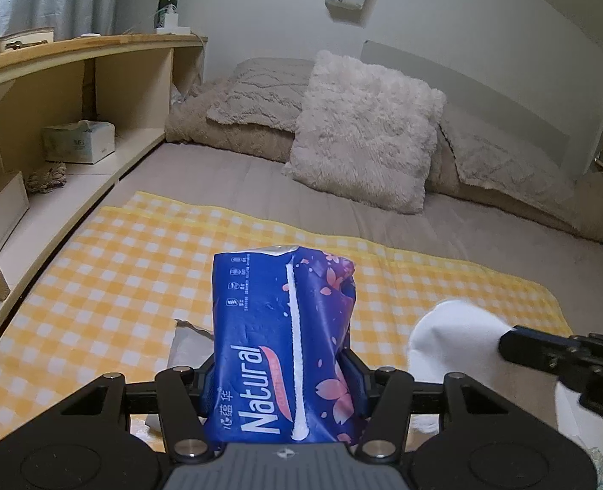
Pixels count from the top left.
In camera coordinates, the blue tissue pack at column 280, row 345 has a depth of 0.119 m.
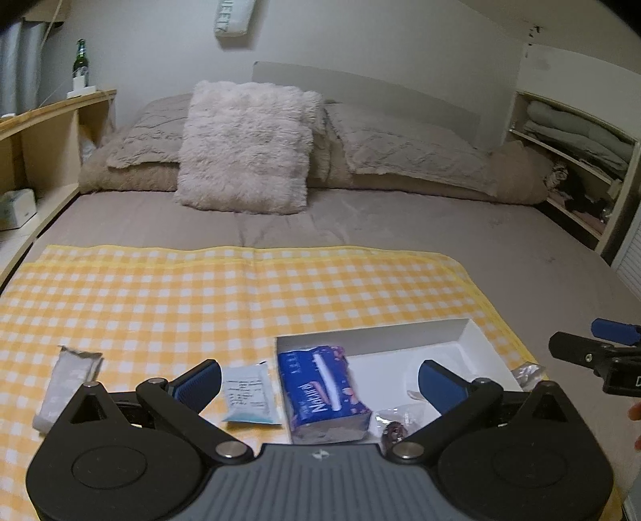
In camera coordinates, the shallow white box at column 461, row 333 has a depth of 0.456 m.
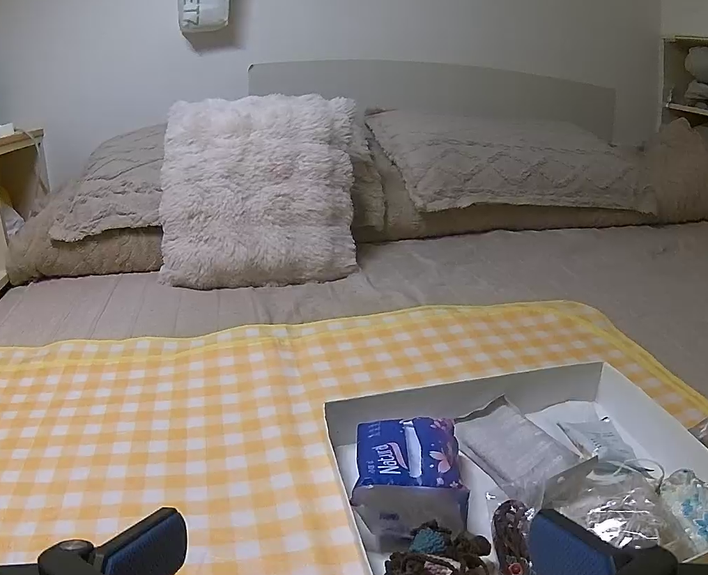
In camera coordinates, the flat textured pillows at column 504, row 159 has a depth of 1.161 m.
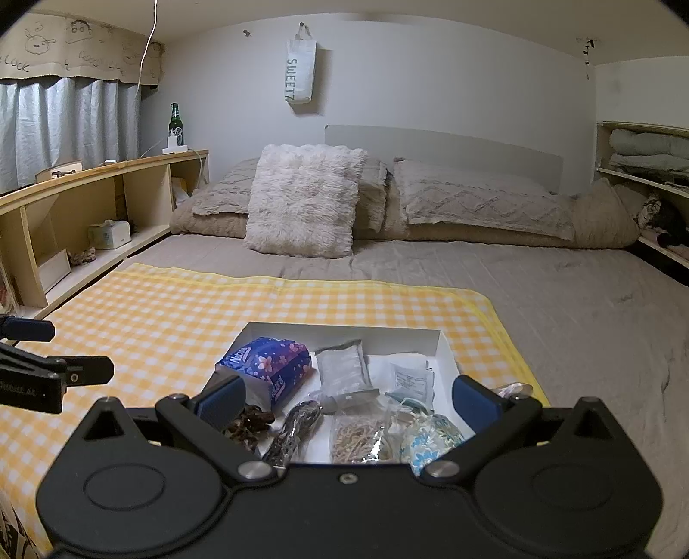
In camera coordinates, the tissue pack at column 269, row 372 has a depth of 0.380 m.
